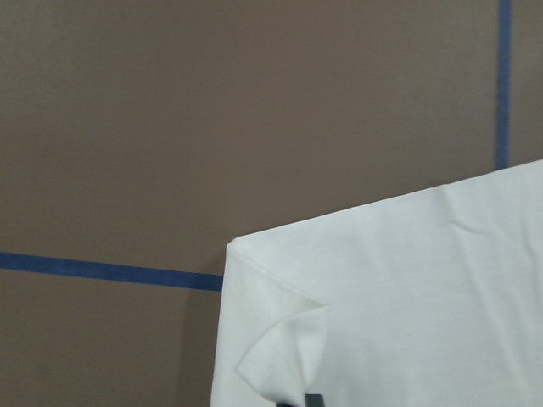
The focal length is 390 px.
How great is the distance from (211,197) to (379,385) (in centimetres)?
15.0

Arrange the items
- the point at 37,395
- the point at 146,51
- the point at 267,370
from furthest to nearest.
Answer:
the point at 146,51
the point at 37,395
the point at 267,370

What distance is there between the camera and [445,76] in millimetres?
273

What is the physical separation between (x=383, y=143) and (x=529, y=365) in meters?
0.164

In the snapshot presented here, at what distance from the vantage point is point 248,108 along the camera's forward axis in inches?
10.14

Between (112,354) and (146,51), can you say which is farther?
(146,51)

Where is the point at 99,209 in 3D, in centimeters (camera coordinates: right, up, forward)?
(-10.4, -0.2, 23.8)

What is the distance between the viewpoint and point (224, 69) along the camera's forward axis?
261 mm

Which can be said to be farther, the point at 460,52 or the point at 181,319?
the point at 460,52

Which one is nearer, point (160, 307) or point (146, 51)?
point (160, 307)

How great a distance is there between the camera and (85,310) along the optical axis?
226 mm

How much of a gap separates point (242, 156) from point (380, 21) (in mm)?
140

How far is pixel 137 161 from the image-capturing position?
9.65 inches

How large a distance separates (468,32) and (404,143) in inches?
3.97

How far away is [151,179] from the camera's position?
24.4 cm

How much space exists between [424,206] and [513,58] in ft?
0.435

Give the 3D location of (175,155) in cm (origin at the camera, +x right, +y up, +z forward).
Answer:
(-6.1, 3.2, 24.8)

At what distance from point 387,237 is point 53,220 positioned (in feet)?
0.667

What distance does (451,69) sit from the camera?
0.902 ft

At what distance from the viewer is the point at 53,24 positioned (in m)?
0.258

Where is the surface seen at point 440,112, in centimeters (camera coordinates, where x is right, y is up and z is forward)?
(11.5, 6.4, 26.8)

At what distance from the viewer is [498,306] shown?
0.246 meters

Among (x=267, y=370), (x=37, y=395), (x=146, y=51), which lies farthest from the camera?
(x=146, y=51)
